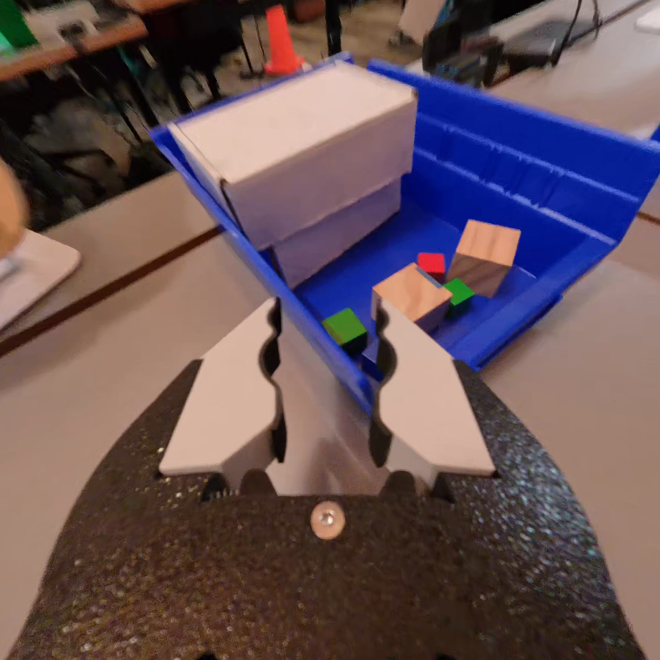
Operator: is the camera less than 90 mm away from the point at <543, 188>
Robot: no
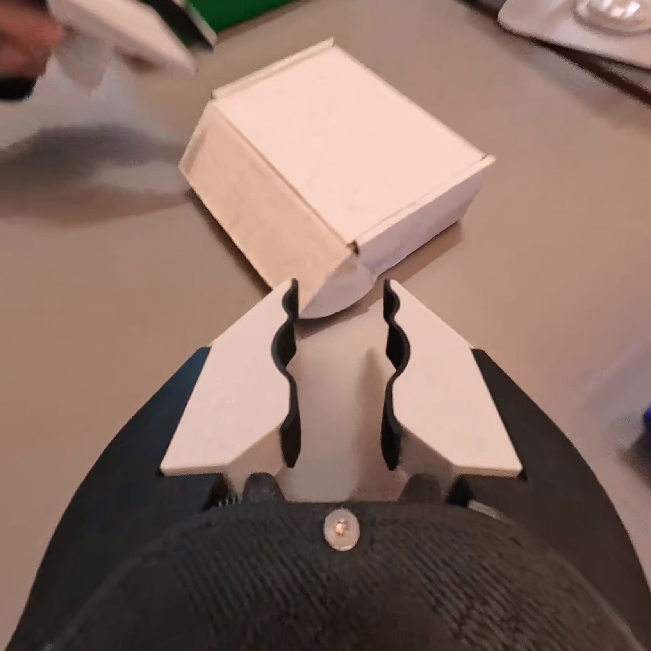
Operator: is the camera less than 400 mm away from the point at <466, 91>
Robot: yes
